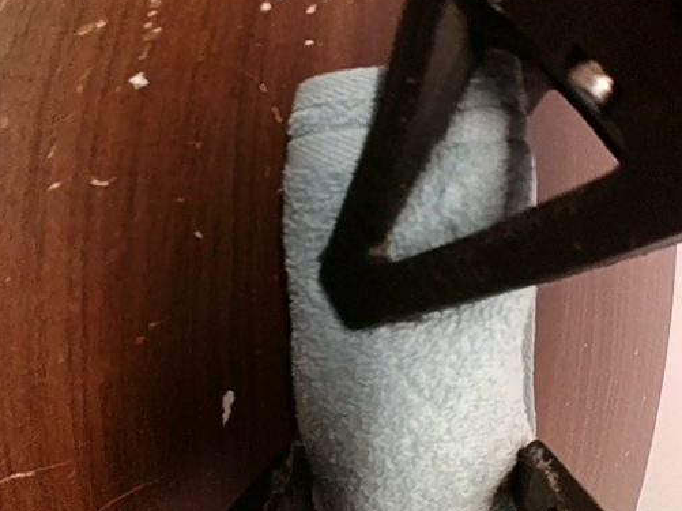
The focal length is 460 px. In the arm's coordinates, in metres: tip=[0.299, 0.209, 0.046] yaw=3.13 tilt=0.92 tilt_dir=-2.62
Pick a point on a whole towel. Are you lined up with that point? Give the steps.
Whole towel: at (417, 409)
Where the gripper would land if lowered straight down: (414, 466)
Gap right in the picture ≈ -0.007 m
Gap up in the picture ≈ 0.019 m
Picture right, in the arm's axes = (cos(yaw), sin(yaw)) = (cos(3.13), sin(3.13)) = (-1.000, 0.012)
Picture up, in the arm's axes = (-sin(yaw), cos(yaw)) = (-0.012, -1.000)
Move = gap right × picture right + gap up × picture up = -0.007 × (-1.000, 0.012) + 0.019 × (-0.012, -1.000) = (0.007, -0.019) m
Goal = tip + move = (0.299, 0.209) + (0.007, -0.019) = (0.306, 0.190) m
Length of the move = √(0.007² + (-0.019)²) = 0.02025 m
Lined up (within 0.02 m)? 0.02025 ≥ 0.02, so no
